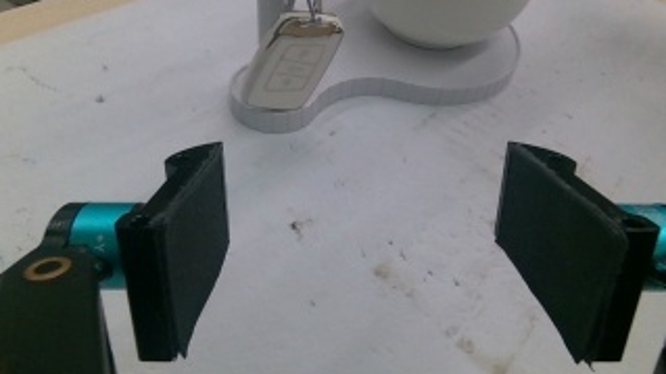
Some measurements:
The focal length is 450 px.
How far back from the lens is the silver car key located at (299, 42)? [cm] I'd estimate 23.8 centimetres.
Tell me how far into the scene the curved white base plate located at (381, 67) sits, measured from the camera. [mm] 324 millimetres.
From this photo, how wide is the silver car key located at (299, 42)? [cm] Around 3.9 centimetres across.
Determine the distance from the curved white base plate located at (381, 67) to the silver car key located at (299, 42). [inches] 4.0 inches
